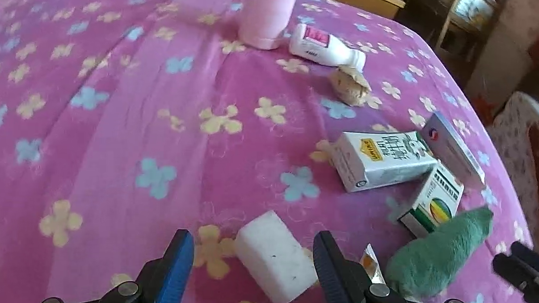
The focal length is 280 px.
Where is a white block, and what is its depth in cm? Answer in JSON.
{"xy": [275, 264], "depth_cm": 16.3}
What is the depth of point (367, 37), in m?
0.501
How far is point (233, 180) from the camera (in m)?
0.239
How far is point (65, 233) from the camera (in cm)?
18.0
